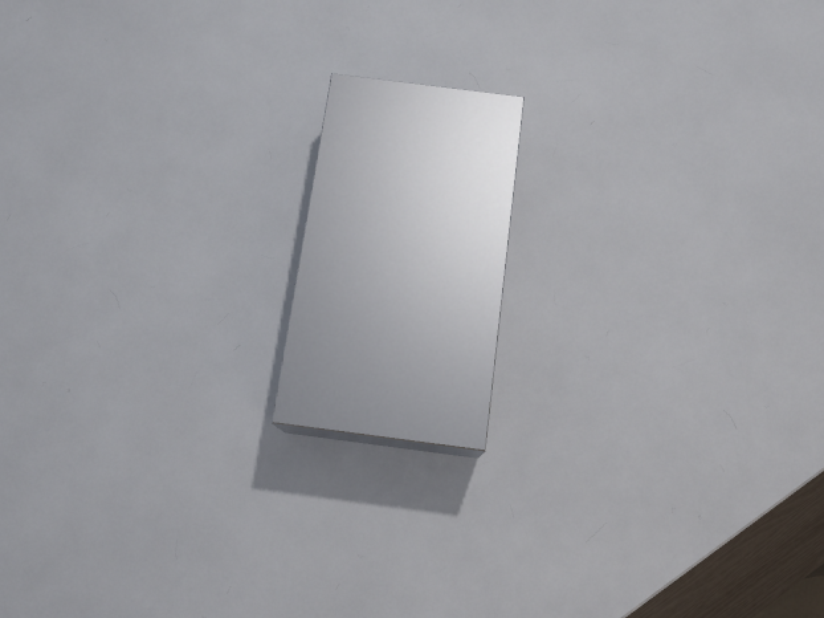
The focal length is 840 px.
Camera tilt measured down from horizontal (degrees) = 76°
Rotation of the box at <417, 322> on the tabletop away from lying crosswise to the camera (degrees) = 82°
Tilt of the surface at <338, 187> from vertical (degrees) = 90°
